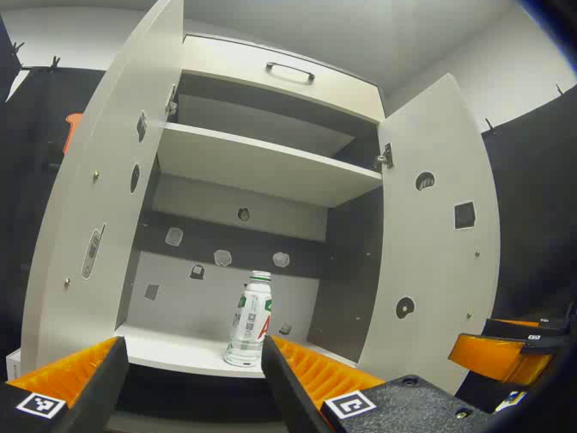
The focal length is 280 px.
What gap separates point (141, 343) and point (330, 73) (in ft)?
2.648

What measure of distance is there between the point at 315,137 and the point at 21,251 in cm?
96.2

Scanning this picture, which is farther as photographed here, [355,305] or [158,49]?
[355,305]

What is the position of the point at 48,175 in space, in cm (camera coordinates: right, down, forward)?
(-72.6, -14.6, 59.7)

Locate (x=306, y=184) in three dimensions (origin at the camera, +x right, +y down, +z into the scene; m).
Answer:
(0.043, -0.084, 0.642)

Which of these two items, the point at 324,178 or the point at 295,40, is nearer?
the point at 324,178

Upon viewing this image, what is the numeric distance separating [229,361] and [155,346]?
14.4cm

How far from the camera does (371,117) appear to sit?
60.6cm

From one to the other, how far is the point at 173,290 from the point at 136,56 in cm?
58.4

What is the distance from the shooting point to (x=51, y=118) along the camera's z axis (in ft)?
2.069

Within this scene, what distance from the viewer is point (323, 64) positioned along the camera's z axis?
2.013 feet

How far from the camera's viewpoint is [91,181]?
0.521ft

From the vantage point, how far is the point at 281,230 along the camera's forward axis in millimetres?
735

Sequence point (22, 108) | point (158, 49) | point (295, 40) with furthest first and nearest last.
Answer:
point (295, 40), point (22, 108), point (158, 49)

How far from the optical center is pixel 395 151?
54.7 cm

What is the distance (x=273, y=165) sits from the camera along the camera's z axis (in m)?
0.557

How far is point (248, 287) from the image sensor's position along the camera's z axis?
1.498ft

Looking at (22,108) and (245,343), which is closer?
(245,343)

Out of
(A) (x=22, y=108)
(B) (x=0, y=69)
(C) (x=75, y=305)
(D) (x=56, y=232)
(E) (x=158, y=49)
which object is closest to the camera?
(D) (x=56, y=232)

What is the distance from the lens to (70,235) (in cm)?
13.8

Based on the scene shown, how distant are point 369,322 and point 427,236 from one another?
0.215 m

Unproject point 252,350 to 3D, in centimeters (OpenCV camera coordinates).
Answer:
(-4.3, 26.2, 42.1)

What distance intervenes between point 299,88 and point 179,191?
40.7cm
